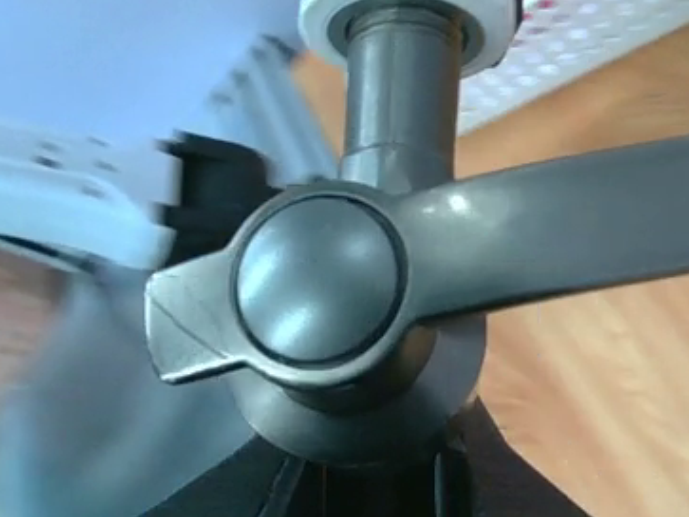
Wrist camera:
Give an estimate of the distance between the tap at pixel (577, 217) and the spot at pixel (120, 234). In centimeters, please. 40.0 cm
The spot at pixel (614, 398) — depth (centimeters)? 39.5 cm
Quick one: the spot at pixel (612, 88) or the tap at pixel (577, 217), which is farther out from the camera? the spot at pixel (612, 88)
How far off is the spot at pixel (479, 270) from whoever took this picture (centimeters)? 8.6 cm
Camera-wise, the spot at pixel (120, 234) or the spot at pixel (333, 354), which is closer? the spot at pixel (333, 354)
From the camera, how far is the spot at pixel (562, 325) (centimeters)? 43.3 cm
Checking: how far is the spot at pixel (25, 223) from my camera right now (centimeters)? 45.2 cm
